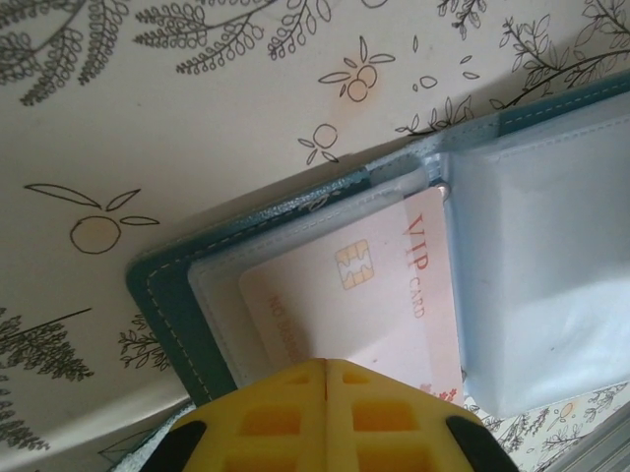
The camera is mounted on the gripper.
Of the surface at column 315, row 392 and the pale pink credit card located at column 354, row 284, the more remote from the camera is the pale pink credit card located at column 354, row 284.
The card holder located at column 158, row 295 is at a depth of 82 mm.
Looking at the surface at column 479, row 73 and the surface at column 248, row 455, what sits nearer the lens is the surface at column 248, row 455.
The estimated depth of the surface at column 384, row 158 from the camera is 96 mm.
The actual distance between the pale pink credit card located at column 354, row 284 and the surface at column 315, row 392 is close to 29 mm.
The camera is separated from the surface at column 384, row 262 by 95 mm.
